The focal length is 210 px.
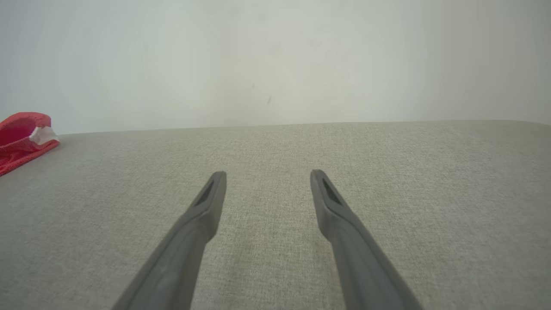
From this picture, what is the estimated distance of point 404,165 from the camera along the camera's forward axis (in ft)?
0.68

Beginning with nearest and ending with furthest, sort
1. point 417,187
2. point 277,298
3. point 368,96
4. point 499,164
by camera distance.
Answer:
point 277,298, point 417,187, point 499,164, point 368,96

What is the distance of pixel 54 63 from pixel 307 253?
0.80 meters

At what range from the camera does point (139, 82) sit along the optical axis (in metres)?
0.52

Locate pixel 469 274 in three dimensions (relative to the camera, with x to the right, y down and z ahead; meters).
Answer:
(0.111, 0.059, 0.118)

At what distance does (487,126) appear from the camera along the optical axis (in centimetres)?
29.6

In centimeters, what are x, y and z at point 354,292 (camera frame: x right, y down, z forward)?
(2.3, 3.6, 6.3)

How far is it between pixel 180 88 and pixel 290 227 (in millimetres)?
501

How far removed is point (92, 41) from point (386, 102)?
0.70m

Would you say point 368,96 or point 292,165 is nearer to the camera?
point 292,165

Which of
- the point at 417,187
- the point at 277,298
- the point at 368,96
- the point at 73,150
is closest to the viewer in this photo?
the point at 277,298

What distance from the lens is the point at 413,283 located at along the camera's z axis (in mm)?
117

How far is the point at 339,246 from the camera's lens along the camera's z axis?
76 millimetres

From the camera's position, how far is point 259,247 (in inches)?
5.71

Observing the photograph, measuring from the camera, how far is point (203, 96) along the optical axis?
52.0cm

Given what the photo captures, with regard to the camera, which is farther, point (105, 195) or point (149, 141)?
point (149, 141)

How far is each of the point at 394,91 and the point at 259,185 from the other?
1.337 feet

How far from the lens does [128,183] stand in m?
0.22

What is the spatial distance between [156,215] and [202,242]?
0.12m

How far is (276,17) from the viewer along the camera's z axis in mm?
412

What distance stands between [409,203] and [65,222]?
0.968 feet

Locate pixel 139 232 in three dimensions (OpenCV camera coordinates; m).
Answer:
(-0.109, 0.048, 0.165)
